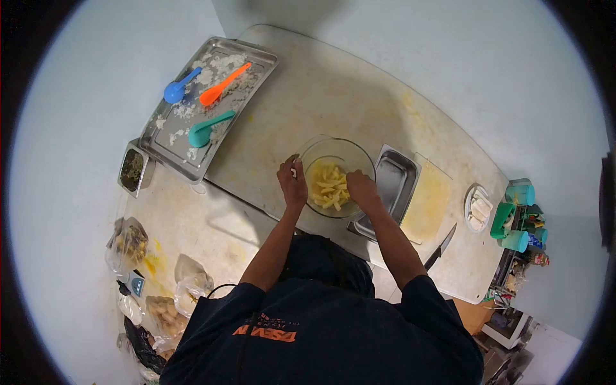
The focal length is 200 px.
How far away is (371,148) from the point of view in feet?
2.327

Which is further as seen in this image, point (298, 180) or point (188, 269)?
point (188, 269)

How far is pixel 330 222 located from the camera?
681 millimetres

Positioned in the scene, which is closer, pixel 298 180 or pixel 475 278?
pixel 298 180

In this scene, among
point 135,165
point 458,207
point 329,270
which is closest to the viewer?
point 329,270

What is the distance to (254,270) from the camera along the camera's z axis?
37.0 centimetres

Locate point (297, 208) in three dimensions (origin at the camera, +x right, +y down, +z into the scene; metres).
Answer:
(-0.037, 0.018, 0.485)

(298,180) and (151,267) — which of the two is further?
(151,267)

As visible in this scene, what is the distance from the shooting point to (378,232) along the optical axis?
431 mm

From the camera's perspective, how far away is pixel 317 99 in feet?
2.251

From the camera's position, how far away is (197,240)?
0.648 metres

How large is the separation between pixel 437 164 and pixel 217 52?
1094 millimetres

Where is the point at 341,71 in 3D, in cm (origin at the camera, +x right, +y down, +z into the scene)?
(12.0, -52.9, 67.6)

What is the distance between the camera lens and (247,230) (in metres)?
0.655

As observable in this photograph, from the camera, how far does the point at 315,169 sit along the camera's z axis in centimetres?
65.5

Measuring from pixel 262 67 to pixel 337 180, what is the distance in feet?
1.813

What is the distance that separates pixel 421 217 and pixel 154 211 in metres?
1.105

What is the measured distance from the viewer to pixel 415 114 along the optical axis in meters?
0.699

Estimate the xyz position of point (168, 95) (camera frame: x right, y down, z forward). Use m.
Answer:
(-0.582, -0.428, 0.557)

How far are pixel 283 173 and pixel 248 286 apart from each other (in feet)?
0.987

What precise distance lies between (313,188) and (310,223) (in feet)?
0.385

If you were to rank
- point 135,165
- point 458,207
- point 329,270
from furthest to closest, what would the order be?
point 458,207 > point 135,165 > point 329,270

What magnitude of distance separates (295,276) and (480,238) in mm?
965
